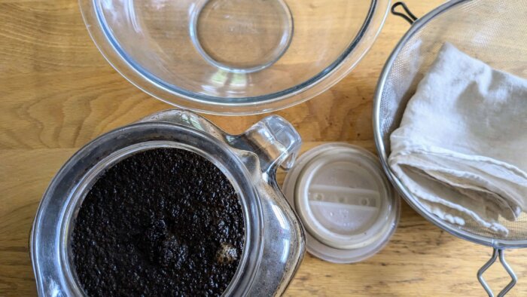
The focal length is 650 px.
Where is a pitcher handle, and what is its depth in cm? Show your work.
Pixel: (271, 143)
Edges: (233, 136), (300, 148)
Apparent size = sqrt((300 - 233)**2 + (148 - 136)**2) = 68 px
Physical size ~ 5.4 cm
Depth = focal length * physical size / apparent size = 650 * 5.4 / 68 = 51.6 cm
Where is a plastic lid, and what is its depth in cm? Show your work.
Pixel: (342, 202)
Edges: (315, 148), (370, 255)
Apparent size = sqrt((370 - 315)**2 + (255 - 148)**2) = 120 px
Physical size ~ 11.4 cm
Depth = focal length * physical size / apparent size = 650 * 11.4 / 120 = 61.8 cm
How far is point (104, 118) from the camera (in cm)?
62.0
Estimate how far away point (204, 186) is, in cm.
49.3
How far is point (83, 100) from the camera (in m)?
0.622
